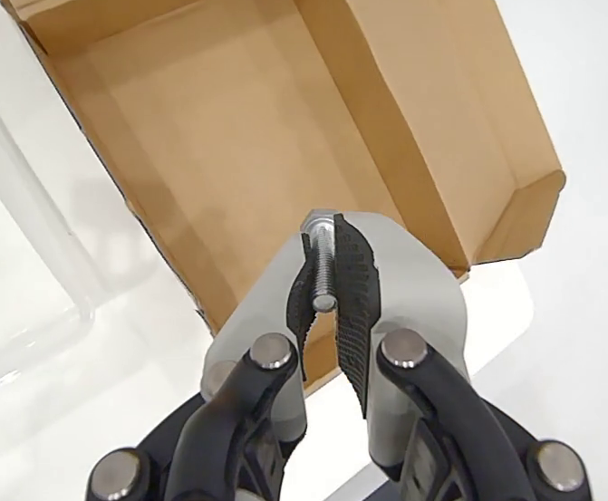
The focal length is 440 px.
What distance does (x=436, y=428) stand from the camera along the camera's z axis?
0.075m

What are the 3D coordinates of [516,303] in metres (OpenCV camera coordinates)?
(0.241, 0.063, 0.479)

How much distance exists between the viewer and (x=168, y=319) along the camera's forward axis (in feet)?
1.257

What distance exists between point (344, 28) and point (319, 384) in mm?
292

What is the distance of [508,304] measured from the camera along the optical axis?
476mm

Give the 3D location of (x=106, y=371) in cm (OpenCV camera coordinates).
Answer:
(-16.0, 9.8, 37.4)

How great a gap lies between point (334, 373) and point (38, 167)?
0.274 meters

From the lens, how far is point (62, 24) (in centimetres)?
30.8

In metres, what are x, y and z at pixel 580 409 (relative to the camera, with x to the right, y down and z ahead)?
(0.983, 0.583, 1.444)

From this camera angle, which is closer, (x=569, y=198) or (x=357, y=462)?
(x=357, y=462)

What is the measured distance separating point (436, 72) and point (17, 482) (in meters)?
0.505

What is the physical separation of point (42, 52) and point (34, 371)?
23.4 cm

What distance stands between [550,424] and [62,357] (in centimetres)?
156.1

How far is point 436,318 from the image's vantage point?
0.096 metres

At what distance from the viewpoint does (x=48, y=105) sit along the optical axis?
349 mm

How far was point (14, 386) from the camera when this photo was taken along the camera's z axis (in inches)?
14.10

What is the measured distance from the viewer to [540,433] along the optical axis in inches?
55.06

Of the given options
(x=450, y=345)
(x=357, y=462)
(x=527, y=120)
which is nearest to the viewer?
(x=450, y=345)

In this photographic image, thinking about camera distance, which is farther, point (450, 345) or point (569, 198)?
point (569, 198)

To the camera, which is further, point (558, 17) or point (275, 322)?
point (558, 17)

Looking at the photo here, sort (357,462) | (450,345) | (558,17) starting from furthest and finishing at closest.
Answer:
(558,17) > (357,462) > (450,345)

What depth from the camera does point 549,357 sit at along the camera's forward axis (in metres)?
1.389

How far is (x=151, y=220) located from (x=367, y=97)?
8.23 inches
